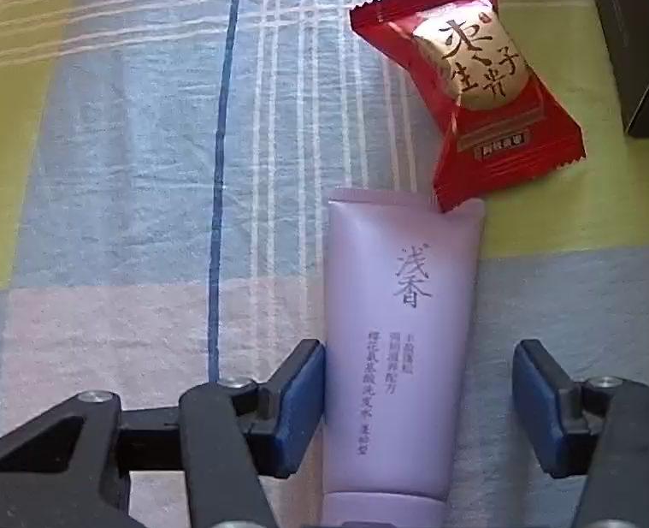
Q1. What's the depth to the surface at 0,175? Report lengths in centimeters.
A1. 21.2 cm

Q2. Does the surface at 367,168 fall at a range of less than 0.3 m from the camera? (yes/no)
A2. yes

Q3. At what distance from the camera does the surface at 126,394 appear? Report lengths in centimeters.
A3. 17.7 cm

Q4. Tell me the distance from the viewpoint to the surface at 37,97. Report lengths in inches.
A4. 8.7 in

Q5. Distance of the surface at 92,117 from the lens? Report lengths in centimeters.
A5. 21.4 cm

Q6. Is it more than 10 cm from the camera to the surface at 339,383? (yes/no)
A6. yes

